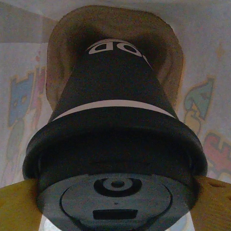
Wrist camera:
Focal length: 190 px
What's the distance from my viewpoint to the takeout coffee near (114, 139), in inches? Depth: 2.8in.
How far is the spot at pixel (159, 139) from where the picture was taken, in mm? It's 78mm away.
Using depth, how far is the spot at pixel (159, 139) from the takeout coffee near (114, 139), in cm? approx 1.9cm
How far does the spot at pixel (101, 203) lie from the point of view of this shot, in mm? Estimated at 84mm.
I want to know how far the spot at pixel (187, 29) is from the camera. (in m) Estimated at 0.196m.
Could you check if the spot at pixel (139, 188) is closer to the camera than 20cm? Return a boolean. true
